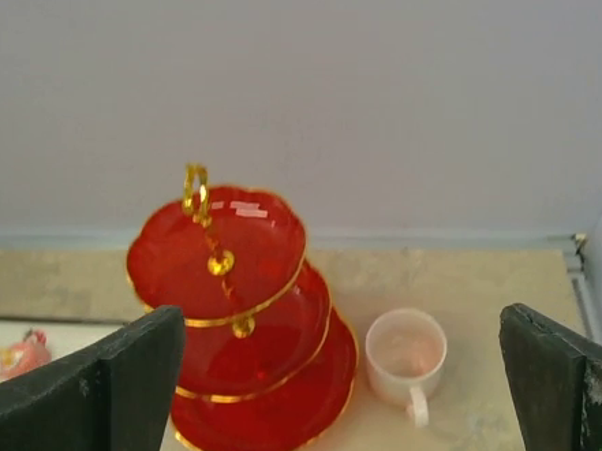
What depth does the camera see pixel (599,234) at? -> From the viewpoint of this photo, pixel (599,234) is 71.5 cm away.
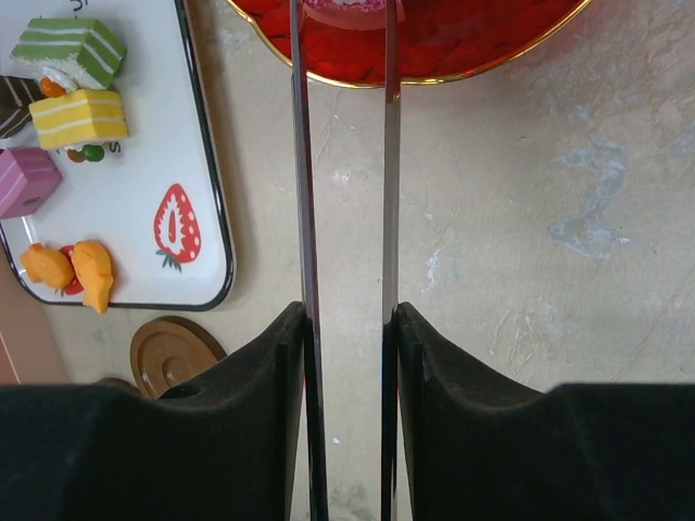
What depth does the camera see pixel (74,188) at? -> From the viewpoint of this photo, pixel (74,188) is 35.4 cm away.
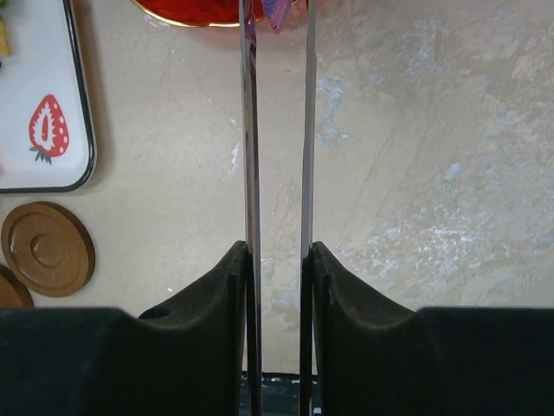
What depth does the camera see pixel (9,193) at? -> From the viewpoint of this photo, pixel (9,193) is 36.9 cm away.
